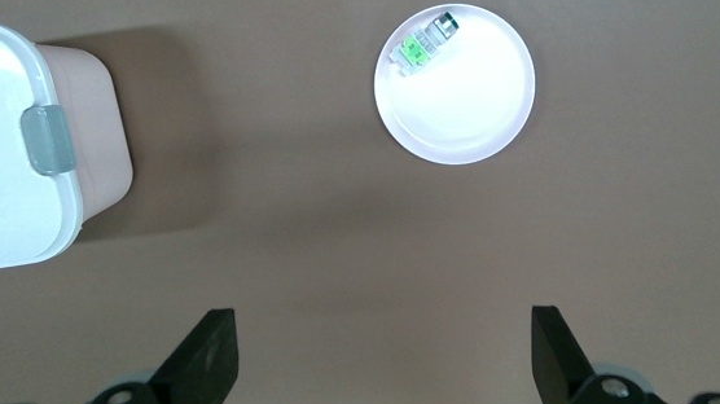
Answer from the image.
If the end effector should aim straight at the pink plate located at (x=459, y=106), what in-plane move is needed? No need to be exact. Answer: Adjust 6 cm right and 4 cm up.
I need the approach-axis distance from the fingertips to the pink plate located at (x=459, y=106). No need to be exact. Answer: Approx. 44 cm.
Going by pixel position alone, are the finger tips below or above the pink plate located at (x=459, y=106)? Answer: In the camera image, the finger tips are below the pink plate located at (x=459, y=106).
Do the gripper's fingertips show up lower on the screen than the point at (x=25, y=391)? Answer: No.
